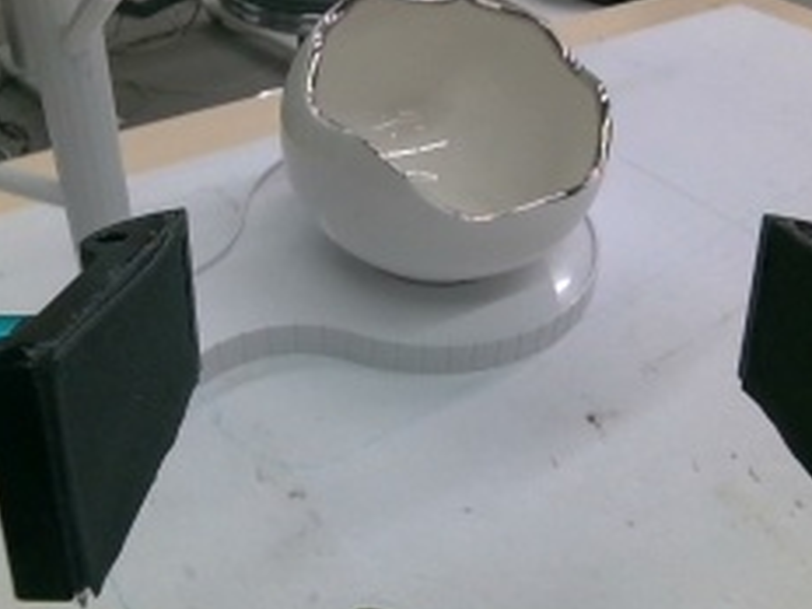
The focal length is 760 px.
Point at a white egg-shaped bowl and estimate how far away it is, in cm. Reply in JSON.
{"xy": [442, 106], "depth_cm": 35.4}
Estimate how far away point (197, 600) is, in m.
0.224
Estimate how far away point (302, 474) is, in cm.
26.1
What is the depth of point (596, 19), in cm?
67.8
